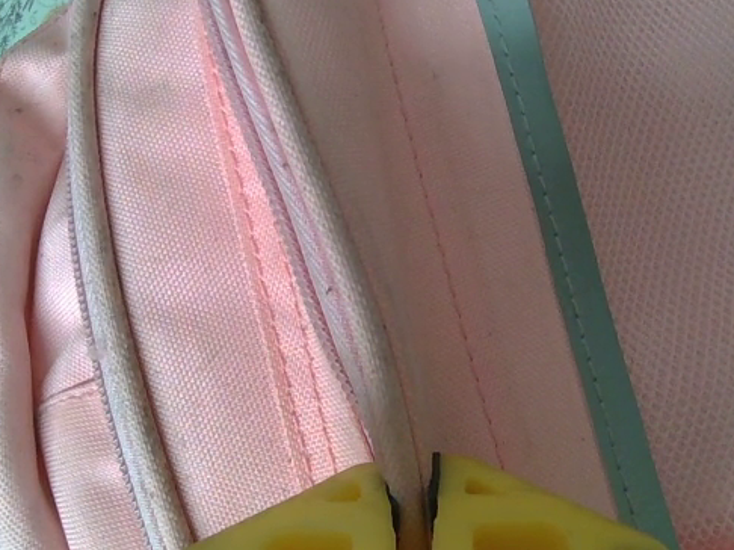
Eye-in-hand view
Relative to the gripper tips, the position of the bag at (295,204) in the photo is higher.
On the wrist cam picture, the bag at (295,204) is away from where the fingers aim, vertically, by 4.2 cm up.
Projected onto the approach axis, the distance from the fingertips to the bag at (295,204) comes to 1.5 cm.
